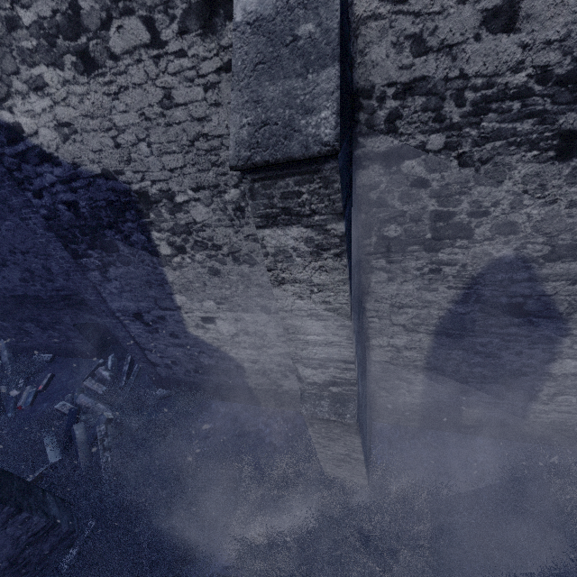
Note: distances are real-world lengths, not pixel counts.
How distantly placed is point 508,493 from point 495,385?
145cm

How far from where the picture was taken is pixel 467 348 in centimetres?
353

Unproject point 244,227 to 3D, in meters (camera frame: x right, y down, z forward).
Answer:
(-0.50, -0.69, 3.27)

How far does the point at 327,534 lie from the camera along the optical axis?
3.72 m

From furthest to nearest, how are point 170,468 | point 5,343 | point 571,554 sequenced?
point 5,343, point 170,468, point 571,554

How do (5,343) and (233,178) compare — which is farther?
(5,343)

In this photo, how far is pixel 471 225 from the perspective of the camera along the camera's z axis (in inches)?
104

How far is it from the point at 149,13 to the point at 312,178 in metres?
1.99

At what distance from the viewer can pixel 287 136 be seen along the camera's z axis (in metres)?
1.66

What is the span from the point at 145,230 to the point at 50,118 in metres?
1.41

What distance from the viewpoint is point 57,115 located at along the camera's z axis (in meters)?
3.01

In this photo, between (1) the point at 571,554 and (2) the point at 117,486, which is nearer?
(1) the point at 571,554

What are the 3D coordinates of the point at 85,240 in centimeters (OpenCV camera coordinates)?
(-288, -68, 409)

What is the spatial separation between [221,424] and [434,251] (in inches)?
197

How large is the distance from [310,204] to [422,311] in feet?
7.24

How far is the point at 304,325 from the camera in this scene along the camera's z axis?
8.28 ft

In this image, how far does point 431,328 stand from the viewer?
3480 millimetres

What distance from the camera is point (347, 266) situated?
6.93 feet

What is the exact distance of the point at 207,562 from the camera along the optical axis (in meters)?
3.86

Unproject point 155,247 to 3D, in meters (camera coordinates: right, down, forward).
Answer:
(-1.76, -0.54, 3.83)

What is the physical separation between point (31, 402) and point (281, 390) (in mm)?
6711

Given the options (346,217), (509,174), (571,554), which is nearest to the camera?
(346,217)

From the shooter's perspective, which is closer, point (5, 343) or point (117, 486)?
point (117, 486)
